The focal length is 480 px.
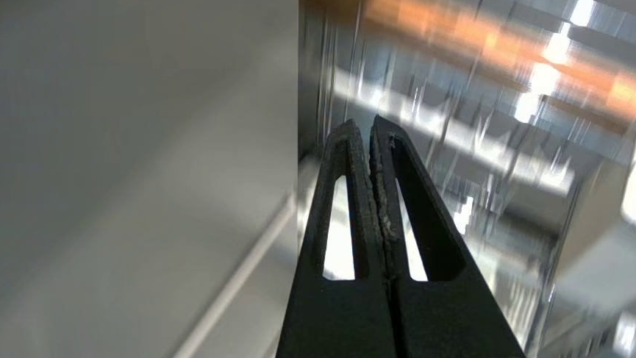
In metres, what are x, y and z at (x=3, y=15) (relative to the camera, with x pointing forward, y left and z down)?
(0.153, 0.102, -0.053)

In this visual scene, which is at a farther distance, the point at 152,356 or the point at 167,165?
the point at 152,356

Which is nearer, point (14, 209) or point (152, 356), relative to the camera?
point (14, 209)

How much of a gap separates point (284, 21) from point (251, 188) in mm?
146

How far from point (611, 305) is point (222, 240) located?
1.206 ft

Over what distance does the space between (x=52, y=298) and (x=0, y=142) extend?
100mm

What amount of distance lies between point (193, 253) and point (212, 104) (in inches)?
5.04

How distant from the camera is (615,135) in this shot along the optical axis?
42.4 cm

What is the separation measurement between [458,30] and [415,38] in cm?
4.3

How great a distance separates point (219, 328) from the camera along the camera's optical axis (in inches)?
18.40

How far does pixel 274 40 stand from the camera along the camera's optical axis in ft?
1.069

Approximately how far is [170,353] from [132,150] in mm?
236

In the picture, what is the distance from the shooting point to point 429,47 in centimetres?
46.7

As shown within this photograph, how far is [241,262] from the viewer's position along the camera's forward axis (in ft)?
1.531

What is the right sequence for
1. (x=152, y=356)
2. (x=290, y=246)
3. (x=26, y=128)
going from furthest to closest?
(x=290, y=246), (x=152, y=356), (x=26, y=128)

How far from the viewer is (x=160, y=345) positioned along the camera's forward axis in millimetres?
387

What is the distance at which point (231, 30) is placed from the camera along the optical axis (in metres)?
0.274

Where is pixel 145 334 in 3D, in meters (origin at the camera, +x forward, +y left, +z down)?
(0.352, 0.125, 0.112)

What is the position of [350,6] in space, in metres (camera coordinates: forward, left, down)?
(0.484, -0.033, -0.178)

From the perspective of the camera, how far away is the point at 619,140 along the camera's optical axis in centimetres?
41.1

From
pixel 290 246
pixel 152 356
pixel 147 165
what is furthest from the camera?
pixel 290 246

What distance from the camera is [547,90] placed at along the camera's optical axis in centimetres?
43.6

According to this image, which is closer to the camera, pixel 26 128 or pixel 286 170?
pixel 26 128
